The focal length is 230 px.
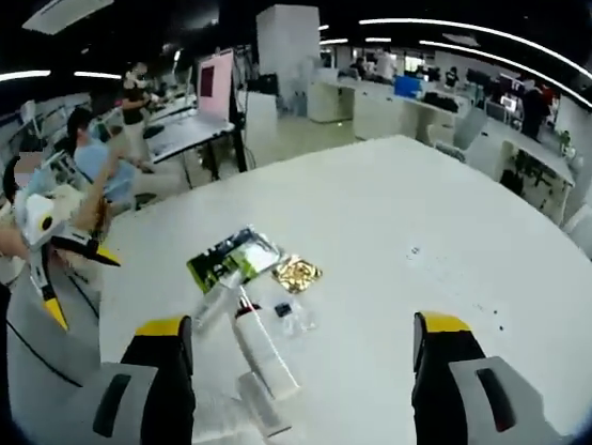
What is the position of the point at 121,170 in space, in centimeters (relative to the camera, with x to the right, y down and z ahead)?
(-121.8, -35.1, 120.1)

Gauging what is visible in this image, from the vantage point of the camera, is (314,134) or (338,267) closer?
(338,267)

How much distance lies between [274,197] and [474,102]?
16.719 feet

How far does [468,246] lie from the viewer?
0.373 meters

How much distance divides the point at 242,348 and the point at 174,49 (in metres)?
5.278

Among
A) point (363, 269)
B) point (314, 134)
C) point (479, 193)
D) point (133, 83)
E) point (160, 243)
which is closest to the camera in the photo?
point (363, 269)

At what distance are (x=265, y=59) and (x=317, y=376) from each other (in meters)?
4.978

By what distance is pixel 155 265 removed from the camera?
15.14 inches

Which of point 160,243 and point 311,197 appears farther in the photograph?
point 311,197

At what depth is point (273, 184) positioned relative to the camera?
59.2 cm

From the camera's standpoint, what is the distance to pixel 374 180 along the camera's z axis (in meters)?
0.589

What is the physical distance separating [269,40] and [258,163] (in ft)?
10.589

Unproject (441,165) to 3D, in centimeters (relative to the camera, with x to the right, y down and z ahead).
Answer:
(52.0, -20.3, 67.0)

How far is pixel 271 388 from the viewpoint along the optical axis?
20.4 cm

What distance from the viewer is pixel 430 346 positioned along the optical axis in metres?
0.066

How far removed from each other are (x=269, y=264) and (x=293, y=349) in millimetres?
154

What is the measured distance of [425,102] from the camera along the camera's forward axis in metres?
1.900

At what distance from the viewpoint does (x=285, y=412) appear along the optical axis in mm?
198

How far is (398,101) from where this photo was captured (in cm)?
199.8

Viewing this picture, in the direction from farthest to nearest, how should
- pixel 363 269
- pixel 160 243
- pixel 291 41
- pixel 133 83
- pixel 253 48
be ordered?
pixel 253 48 → pixel 291 41 → pixel 133 83 → pixel 160 243 → pixel 363 269

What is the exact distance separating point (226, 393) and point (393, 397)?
0.208 meters

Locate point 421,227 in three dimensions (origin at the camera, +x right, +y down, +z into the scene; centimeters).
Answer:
(26.8, 1.1, 43.3)
